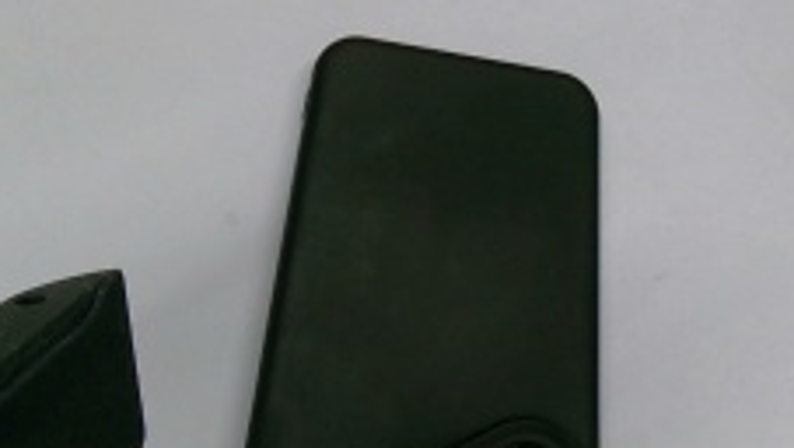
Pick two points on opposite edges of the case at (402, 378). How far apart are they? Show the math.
True size ≈ 7.7 cm
Edges: (260, 378), (596, 378)
Size in pixels = 596 − 260 = 336 px
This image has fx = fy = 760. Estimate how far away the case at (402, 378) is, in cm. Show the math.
Distance = focal length × true size / size in pixels = 760 × 7.7 / 336 = 17.4 cm
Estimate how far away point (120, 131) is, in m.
0.193
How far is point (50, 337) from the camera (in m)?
0.071
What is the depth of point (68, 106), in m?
0.193
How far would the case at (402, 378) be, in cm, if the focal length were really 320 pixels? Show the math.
Distance = focal length × true size / size in pixels = 320 × 7.7 / 336 = 7.3 cm
